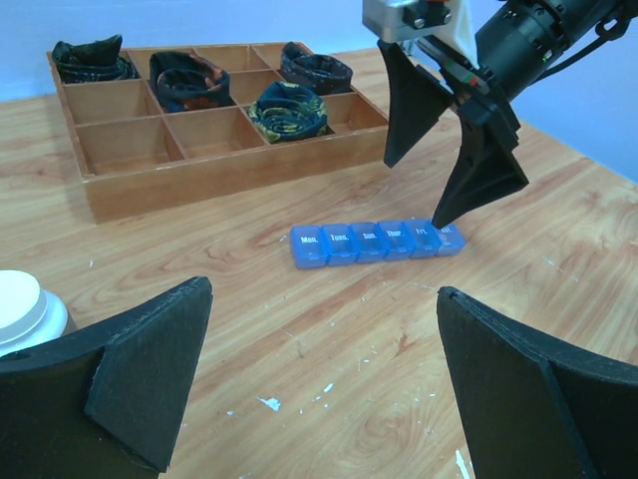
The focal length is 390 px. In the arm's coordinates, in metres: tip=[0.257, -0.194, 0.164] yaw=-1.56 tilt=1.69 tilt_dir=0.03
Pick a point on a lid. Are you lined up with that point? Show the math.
Lid: at (23, 298)
Spot straight below the gripper: (289, 440)
Gap right in the picture ≈ -0.147 m
Gap up in the picture ≈ 0.025 m
Picture right, in the arm's axes = (cos(yaw), sin(yaw)) = (cos(-1.56), sin(-1.56)) = (0.011, -1.000)
Picture up, in the arm's axes = (-sin(yaw), cos(yaw)) = (1.000, 0.011)
Move = gap right × picture right + gap up × picture up = -0.147 × (0.011, -1.000) + 0.025 × (1.000, 0.011) = (0.023, 0.147) m
Target = tip + move = (0.257, -0.194) + (0.023, 0.147) = (0.280, -0.047) m
Length of the move = √(0.023² + 0.147²) = 0.149 m
Lined up (within 0.02 m)? 0.149 ≥ 0.02, so no
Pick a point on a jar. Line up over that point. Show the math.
Jar: at (34, 316)
Spot straight below the gripper: (289, 440)
Gap right in the picture ≈ -0.141 m
Gap up in the picture ≈ 0.019 m
Picture right, in the arm's axes = (cos(yaw), sin(yaw)) = (cos(-1.56), sin(-1.56)) = (0.011, -1.000)
Picture up, in the arm's axes = (-sin(yaw), cos(yaw)) = (1.000, 0.011)
Move = gap right × picture right + gap up × picture up = -0.141 × (0.011, -1.000) + 0.019 × (1.000, 0.011) = (0.017, 0.141) m
Target = tip + move = (0.257, -0.194) + (0.017, 0.141) = (0.274, -0.053) m
Length of the move = √(0.017² + 0.141²) = 0.142 m
Lined up before the move (within 0.02 m)? 0.142 ≥ 0.02, so no
